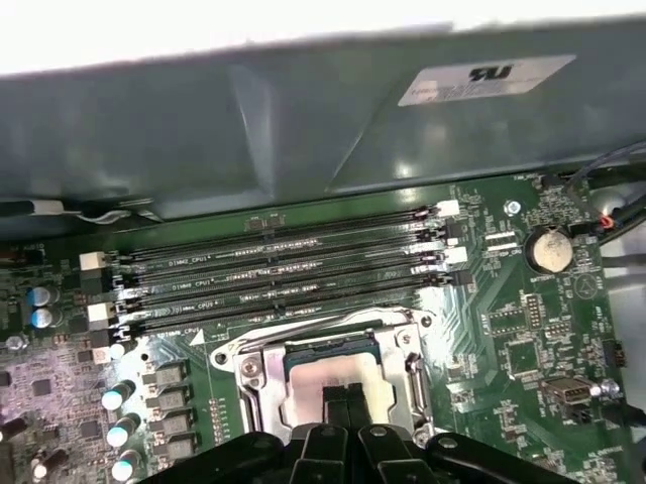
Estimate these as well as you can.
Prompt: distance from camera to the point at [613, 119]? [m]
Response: 0.123 m

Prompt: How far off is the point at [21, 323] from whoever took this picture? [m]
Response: 0.167 m

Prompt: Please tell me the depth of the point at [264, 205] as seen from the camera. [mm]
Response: 179 mm

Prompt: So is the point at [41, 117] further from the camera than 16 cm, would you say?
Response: No

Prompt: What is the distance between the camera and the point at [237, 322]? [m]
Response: 0.176 m

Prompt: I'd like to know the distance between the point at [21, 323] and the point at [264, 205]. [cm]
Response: 11.4 cm

